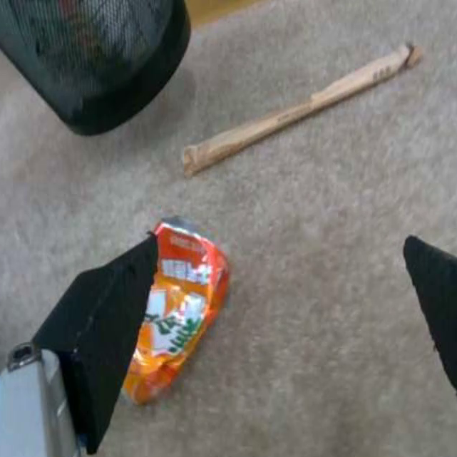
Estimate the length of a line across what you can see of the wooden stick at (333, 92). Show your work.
Physical size ≈ 26.9 cm
Endpoints: (183, 164), (418, 53)
Size in pixels = √((418 − 183)² + (164 − 53)²) = 260 px
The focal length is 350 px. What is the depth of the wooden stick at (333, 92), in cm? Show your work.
Depth = focal length × physical size / size in pixels = 350 × 26.9 / 260 = 36.2 cm
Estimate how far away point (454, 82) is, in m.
0.347
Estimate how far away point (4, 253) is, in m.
0.394
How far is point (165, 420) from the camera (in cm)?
24.2
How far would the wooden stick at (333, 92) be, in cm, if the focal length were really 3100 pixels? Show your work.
Depth = focal length × physical size / size in pixels = 3100 × 26.9 / 260 = 320.7 cm
